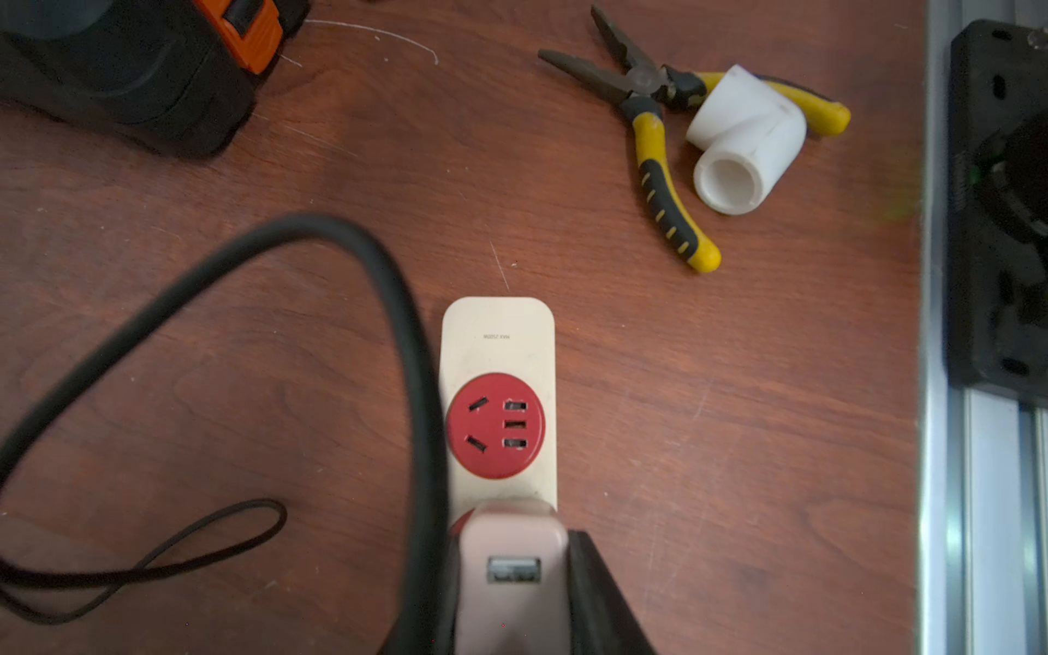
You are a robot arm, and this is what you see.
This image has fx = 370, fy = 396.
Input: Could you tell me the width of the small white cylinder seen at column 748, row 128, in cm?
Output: 4.3
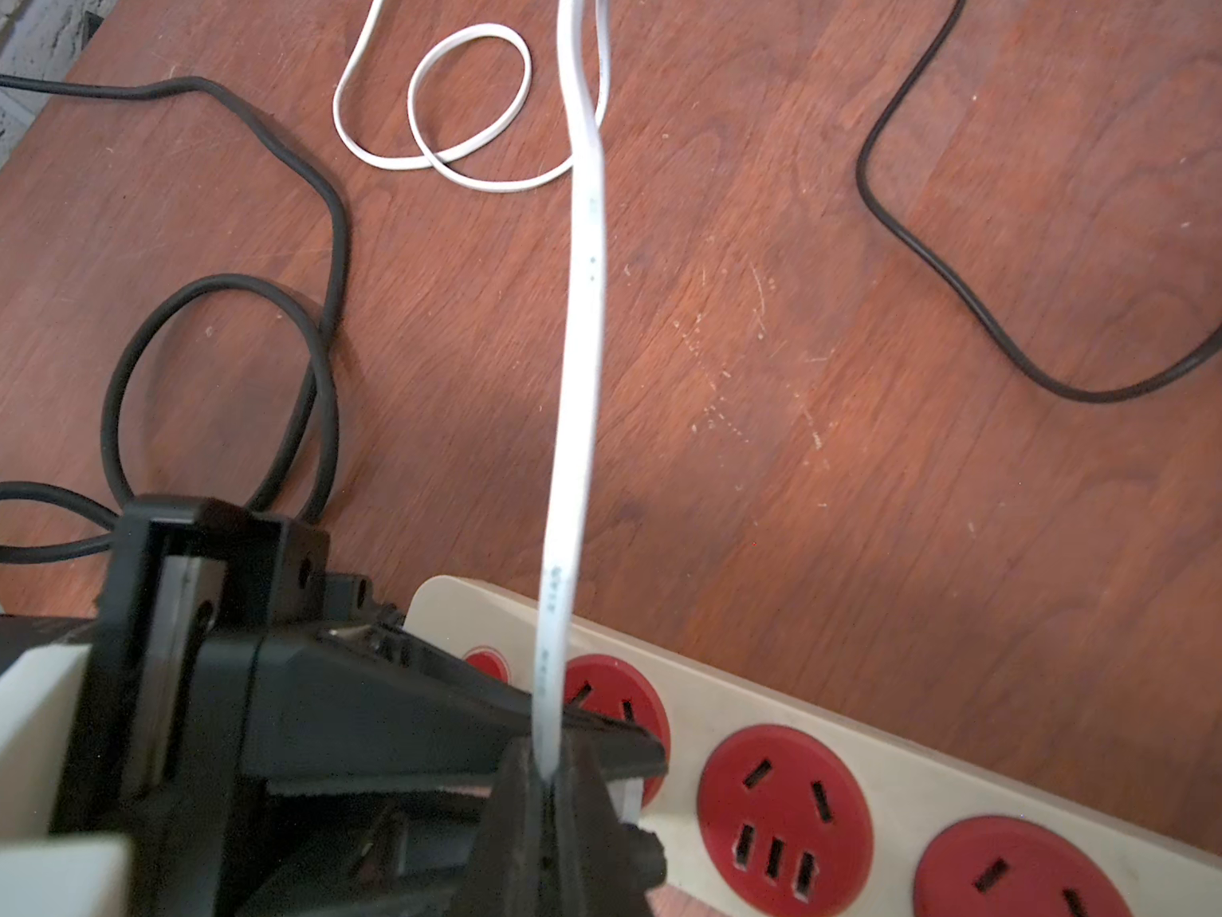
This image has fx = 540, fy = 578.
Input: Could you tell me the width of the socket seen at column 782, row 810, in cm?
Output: 3.6
